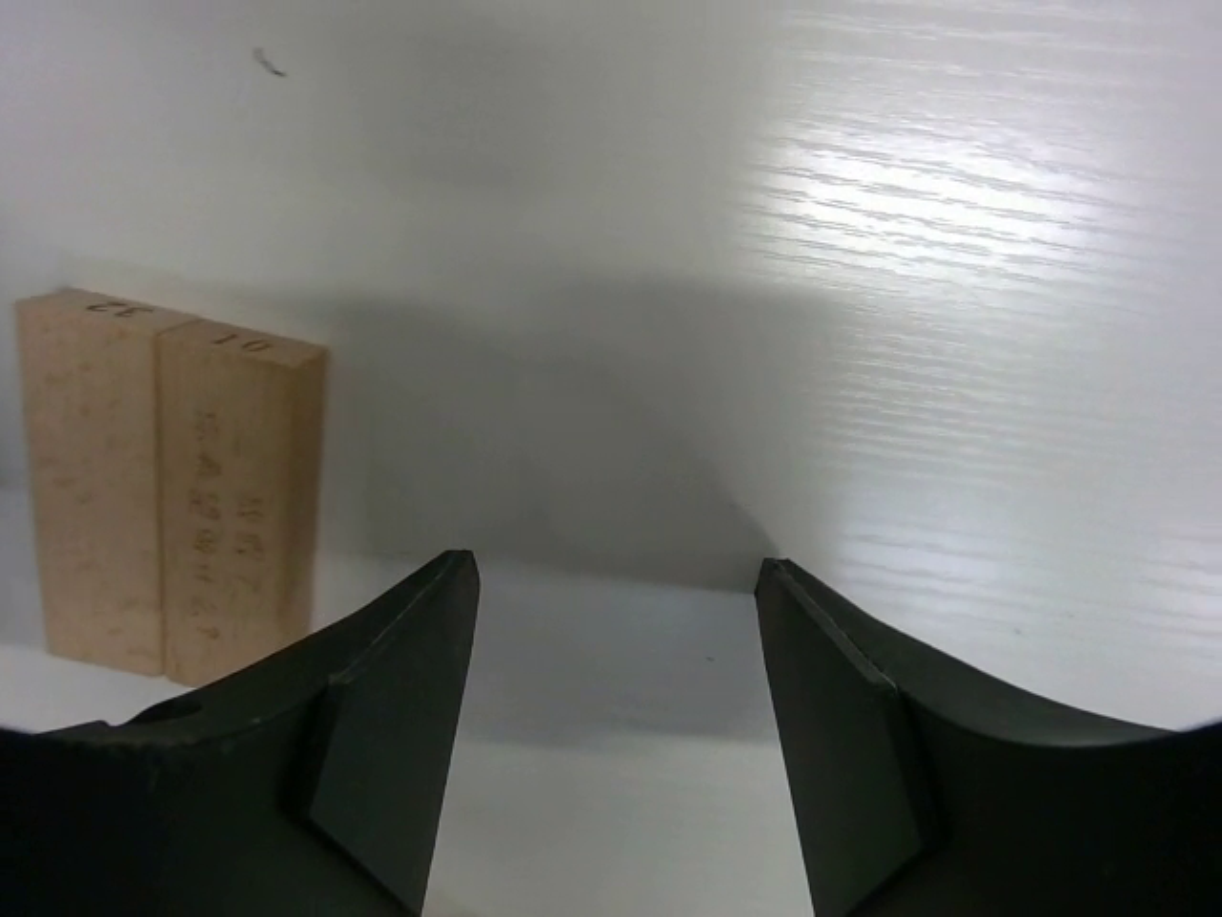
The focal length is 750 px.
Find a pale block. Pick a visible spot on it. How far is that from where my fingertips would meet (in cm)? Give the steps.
Where the fingertips would meet: at (610, 577), depth ≈ 14.9 cm
Pale block: at (243, 392), depth ≈ 13.3 cm
Ahead = object depth - fingertip depth = 13.3 - 14.9 = -1.6 cm
Right of the fingertips ≈ -6.5 cm
Down from the fingertips ≈ -3.5 cm
Distance = sqrt(ahead^2 + right^2 + down^2) = sqrt((-1.6)^2 + (-6.5)^2 + (-3.5)^2) = 7.6 cm
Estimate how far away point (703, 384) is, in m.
0.139
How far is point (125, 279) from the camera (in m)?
0.139
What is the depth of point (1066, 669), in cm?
15.6
